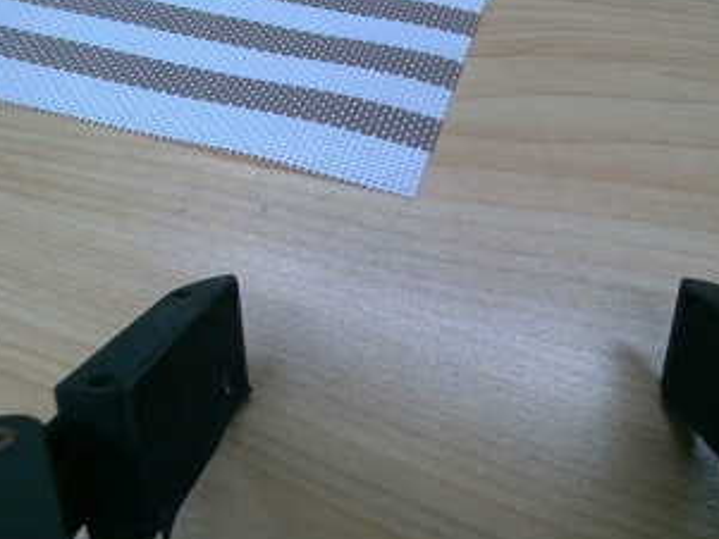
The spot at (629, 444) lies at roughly 0.09 m from the camera.
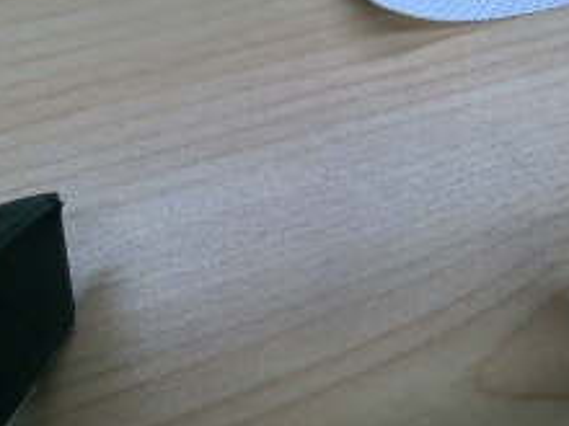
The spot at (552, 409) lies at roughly 0.09 m from the camera.
